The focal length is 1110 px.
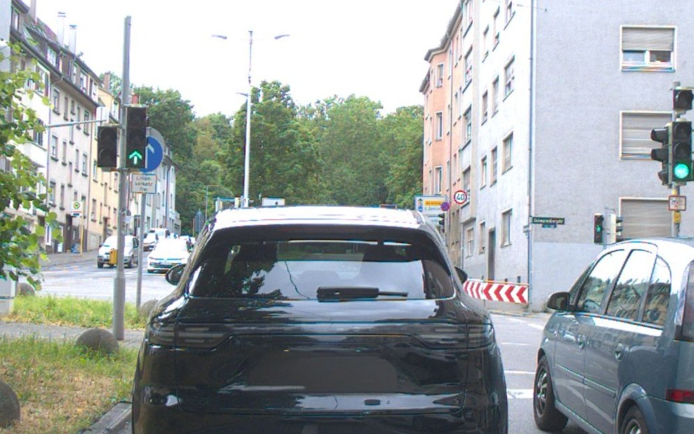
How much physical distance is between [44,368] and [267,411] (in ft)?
18.8

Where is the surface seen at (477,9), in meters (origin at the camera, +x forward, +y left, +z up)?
(50.98, -5.95, 9.04)

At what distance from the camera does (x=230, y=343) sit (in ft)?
17.1

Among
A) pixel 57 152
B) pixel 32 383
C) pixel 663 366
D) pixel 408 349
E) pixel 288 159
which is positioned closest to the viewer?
pixel 408 349

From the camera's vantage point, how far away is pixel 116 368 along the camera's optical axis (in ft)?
36.1

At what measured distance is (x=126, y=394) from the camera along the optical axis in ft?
31.8

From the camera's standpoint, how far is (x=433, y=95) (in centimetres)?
6571

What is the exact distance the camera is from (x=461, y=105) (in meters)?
57.9

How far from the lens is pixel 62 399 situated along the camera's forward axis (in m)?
9.27

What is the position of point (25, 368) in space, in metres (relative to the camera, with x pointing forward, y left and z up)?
(10.29, 2.98, -1.34)

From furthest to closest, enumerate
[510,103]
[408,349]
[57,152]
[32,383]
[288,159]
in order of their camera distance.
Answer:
[57,152] → [288,159] → [510,103] → [32,383] → [408,349]

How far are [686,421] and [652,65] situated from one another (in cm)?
3218

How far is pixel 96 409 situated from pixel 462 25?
47435 mm

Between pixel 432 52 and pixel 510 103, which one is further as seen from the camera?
pixel 432 52

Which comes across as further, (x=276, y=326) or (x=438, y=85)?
(x=438, y=85)

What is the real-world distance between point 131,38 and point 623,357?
1025 centimetres

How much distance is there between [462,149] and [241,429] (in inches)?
1953

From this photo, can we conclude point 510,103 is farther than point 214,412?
Yes

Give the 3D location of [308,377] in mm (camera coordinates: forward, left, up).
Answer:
(5206, 178, -715)

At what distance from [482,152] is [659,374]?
42878 mm

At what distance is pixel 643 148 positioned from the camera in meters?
36.5

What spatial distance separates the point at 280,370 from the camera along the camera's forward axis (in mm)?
4834

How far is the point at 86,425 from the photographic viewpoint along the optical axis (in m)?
8.07
